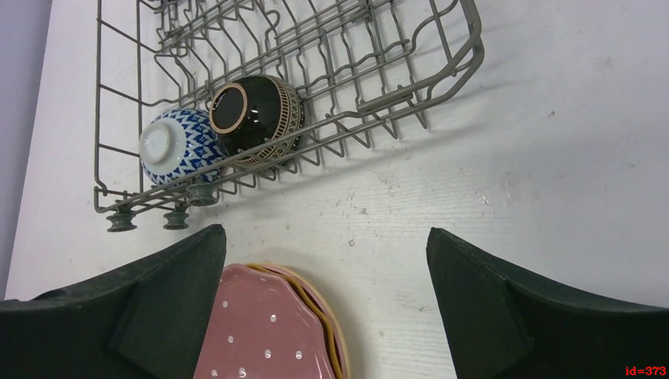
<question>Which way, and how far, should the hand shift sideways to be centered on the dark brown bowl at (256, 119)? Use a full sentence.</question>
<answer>Measured sideways from the fingers, the position of the dark brown bowl at (256, 119) is 7.2 centimetres left.</answer>
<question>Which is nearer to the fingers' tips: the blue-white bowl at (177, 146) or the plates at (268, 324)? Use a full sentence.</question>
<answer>From the fingertips, the nearer of the blue-white bowl at (177, 146) and the plates at (268, 324) is the plates.</answer>
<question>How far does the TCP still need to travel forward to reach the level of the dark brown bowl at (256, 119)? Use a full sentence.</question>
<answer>In the gripper's forward direction, the gap from the tips to the dark brown bowl at (256, 119) measures 19.1 centimetres.</answer>
